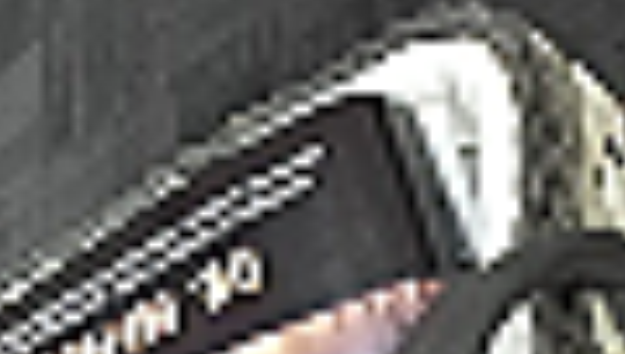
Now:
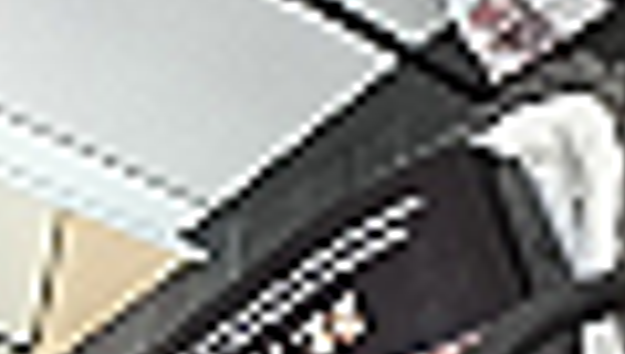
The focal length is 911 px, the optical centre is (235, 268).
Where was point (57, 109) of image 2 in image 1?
out of view
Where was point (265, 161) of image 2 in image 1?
out of view
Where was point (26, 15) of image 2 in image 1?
out of view
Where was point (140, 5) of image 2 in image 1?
out of view
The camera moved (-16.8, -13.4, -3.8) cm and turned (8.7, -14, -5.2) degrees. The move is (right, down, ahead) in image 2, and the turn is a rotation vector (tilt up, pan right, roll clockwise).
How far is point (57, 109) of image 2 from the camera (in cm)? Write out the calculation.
Same point in image 1: out of view, so can't triangulate
Depth ≈ 200.2 cm
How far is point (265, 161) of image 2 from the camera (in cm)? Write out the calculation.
Same point in image 1: out of view, so can't triangulate
Depth ≈ 209.9 cm
